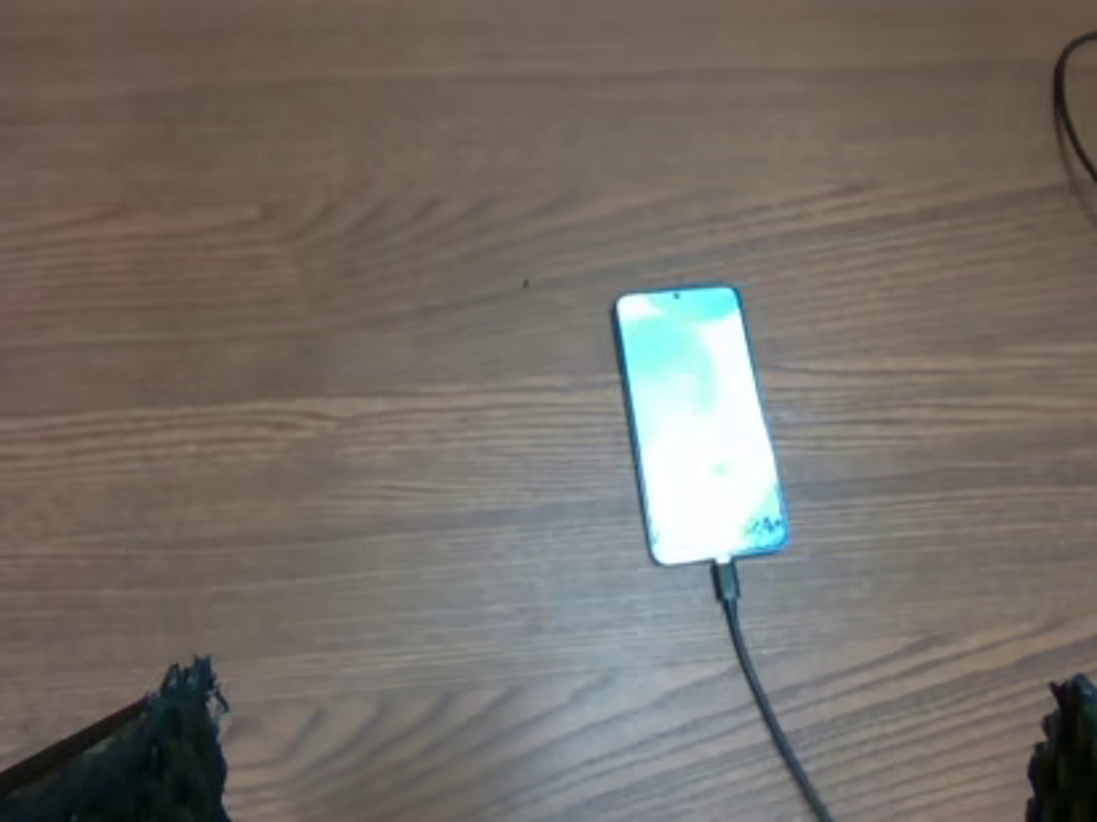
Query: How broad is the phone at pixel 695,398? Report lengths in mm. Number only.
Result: 72
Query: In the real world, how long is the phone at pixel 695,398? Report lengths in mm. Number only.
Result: 157
